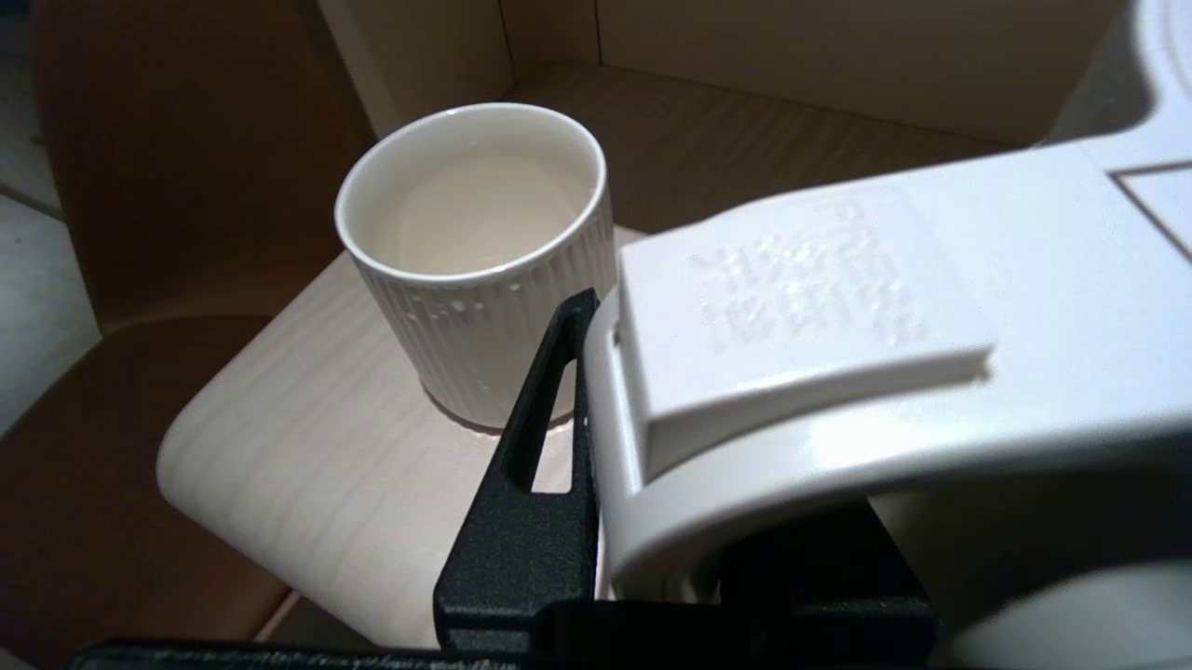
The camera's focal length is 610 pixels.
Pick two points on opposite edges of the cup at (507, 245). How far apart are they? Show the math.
Real size ≈ 9.1 cm
Edge pixels: (383, 315), (607, 189)
Size in the image = sqrt((607 - 383)^2 + (315 - 189)^2) = 257 px
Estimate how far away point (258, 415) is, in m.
0.290
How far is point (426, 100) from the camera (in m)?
0.400
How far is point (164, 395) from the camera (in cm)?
65.2
